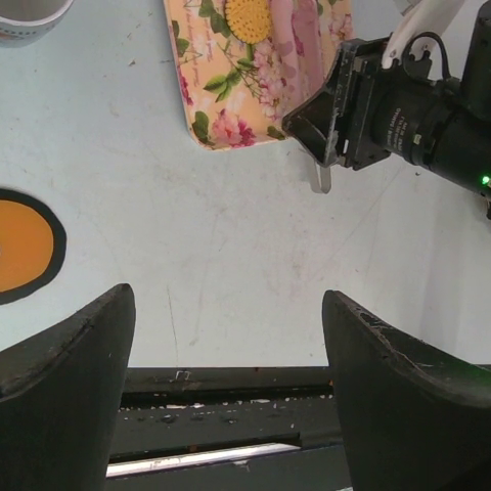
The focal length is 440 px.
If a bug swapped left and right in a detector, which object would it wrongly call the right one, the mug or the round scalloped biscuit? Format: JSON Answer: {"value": "the mug"}
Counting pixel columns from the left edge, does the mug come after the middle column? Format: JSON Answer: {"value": "no"}
